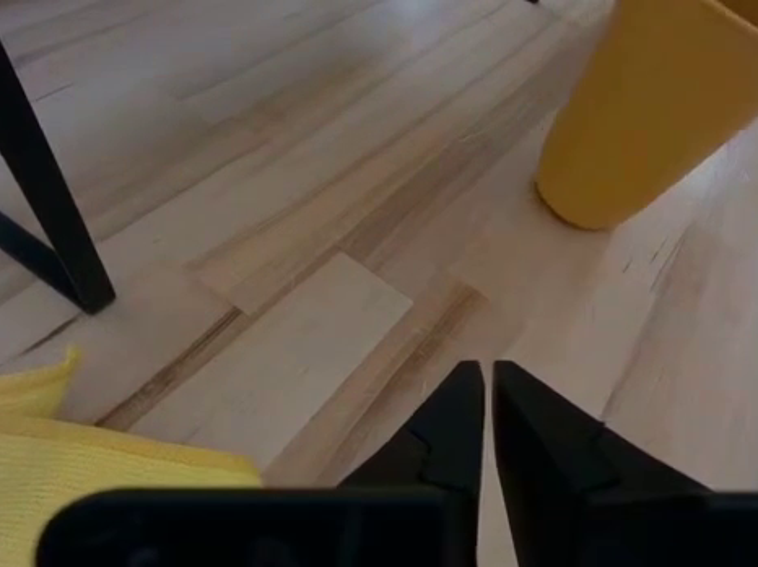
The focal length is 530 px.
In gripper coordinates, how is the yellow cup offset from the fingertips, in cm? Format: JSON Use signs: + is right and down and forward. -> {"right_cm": 8.0, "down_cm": -7.2, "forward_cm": 10.7}
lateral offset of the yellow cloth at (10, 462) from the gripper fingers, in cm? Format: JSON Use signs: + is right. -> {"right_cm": -12.9}
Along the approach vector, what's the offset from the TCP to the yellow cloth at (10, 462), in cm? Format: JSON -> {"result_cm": 2.2}
